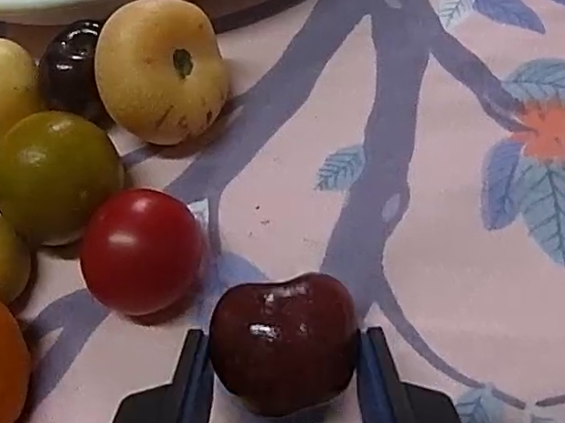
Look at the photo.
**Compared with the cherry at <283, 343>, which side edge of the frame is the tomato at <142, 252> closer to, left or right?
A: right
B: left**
B

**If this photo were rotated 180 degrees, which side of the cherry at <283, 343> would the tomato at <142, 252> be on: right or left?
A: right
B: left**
A

